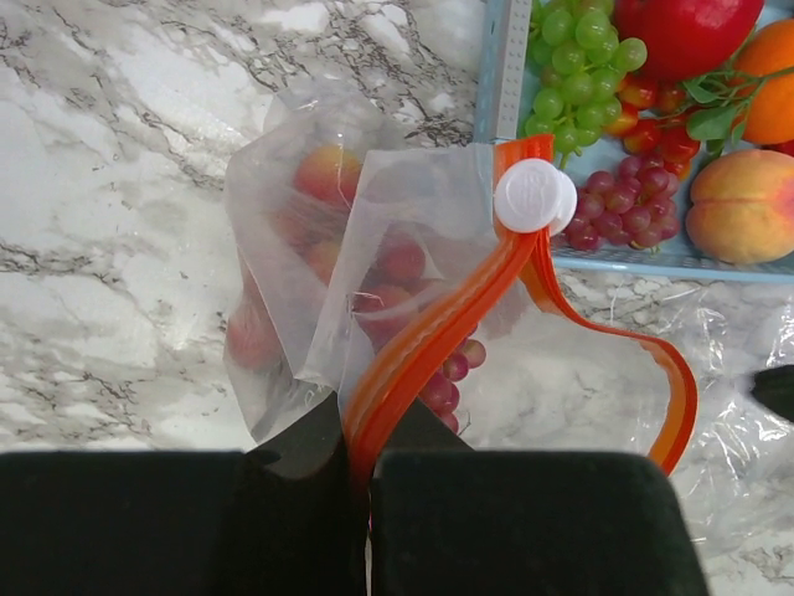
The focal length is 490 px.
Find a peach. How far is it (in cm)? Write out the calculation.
Pixel: (740, 217)
Edges: (740, 152), (740, 263)
Size in the image = 263 - 152 = 111 px
True size ~ 7.7 cm
Distance = focal length * true size / size in the image = 490 * 7.7 / 111 = 34.0 cm
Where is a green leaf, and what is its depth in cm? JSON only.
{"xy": [712, 123], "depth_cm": 30.8}
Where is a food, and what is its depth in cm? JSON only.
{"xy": [690, 36], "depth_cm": 28.5}
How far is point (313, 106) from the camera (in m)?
0.308
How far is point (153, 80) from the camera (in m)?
0.288
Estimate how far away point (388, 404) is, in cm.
9.7
